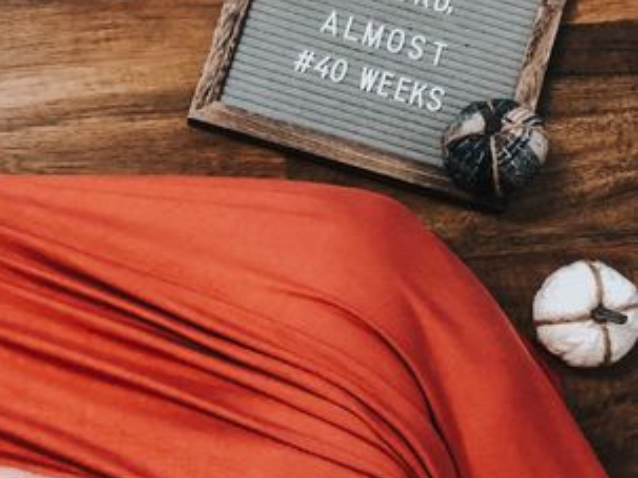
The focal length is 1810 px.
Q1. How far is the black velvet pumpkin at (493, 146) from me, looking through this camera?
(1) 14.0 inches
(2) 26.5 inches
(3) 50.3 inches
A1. 3

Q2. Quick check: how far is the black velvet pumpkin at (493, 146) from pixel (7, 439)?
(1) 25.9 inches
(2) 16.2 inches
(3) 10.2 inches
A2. 2

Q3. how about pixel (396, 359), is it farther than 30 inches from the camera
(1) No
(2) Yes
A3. 2

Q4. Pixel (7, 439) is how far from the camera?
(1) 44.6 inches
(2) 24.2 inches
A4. 1

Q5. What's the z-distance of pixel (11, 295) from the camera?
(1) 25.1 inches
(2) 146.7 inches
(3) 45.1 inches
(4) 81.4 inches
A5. 3

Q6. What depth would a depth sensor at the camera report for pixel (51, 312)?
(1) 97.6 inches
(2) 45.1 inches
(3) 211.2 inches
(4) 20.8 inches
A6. 2

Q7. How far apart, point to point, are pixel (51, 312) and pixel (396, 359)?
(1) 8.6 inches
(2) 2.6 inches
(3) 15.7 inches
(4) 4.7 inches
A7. 1

